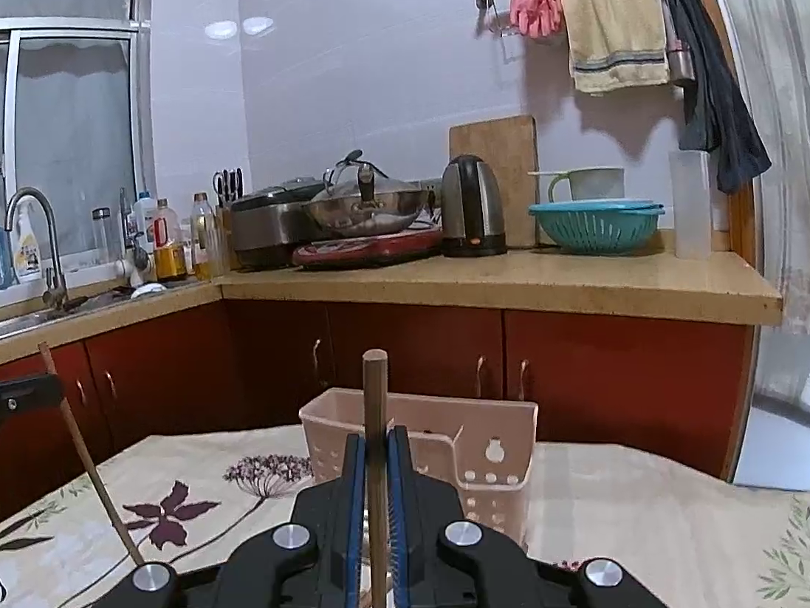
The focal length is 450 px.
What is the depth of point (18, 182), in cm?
120.2
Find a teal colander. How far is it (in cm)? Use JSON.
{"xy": [597, 227], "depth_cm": 79.8}
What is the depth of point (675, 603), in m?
0.253
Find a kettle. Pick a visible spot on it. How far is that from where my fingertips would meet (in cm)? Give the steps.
Where the fingertips would meet: pixel (378, 459), depth ≈ 12.9 cm
Kettle: pixel (470, 197), depth ≈ 93.3 cm
Forward = object depth − fingertip depth = 93.3 − 12.9 = 80.4 cm
Right of the fingertips ≈ 20.6 cm
Down from the fingertips ≈ -33.2 cm
Total distance = √(forward² + right² + down²) = √(80.4² + 20.6² + (-33.2)²) = 89.4 cm
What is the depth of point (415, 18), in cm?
115.6
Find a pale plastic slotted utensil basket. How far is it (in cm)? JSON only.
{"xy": [474, 444], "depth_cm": 35.9}
